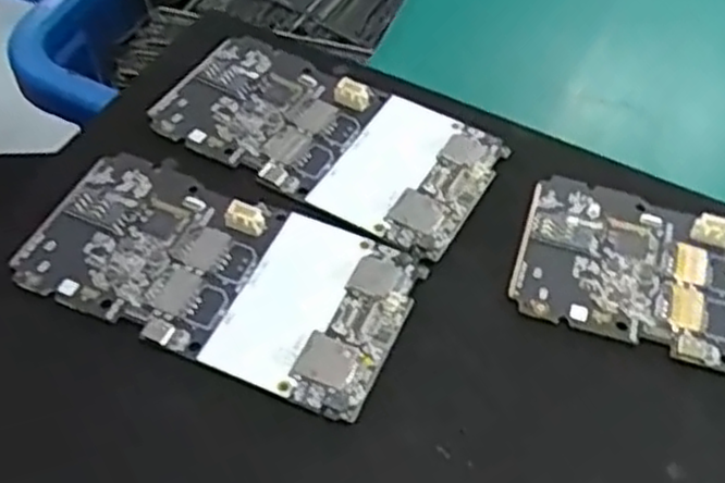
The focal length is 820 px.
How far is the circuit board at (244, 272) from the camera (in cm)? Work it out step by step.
Edge pixels: (60, 203), (394, 345)
Actual size ~ 12.4 cm
Size in pixels = sqrt((394 - 60)**2 + (345 - 203)**2) = 363 px
Distance = focal length * actual size / size in pixels = 820 * 12.4 / 363 = 28.0 cm
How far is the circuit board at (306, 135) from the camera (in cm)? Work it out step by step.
Edge pixels: (189, 73), (475, 206)
Actual size ~ 12.3 cm
Size in pixels = sqrt((475 - 189)**2 + (206 - 73)**2) = 315 px
Distance = focal length * actual size / size in pixels = 820 * 12.3 / 315 = 32.0 cm
